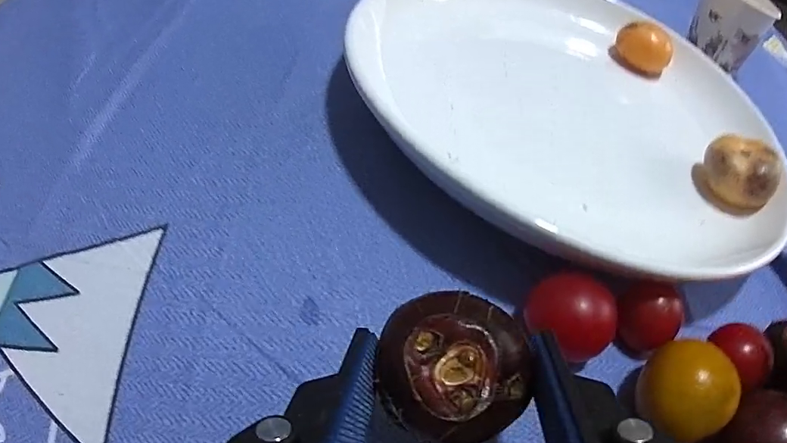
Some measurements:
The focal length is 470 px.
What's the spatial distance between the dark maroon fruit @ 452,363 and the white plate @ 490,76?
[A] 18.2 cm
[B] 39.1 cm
A
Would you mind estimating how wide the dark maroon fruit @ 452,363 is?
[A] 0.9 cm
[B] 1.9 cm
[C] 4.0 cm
C
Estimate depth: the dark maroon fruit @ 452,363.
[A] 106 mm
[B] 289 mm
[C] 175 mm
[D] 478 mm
A
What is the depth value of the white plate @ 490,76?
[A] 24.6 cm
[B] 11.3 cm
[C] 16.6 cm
A
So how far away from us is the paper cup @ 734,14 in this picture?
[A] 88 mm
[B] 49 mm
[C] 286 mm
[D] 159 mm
C
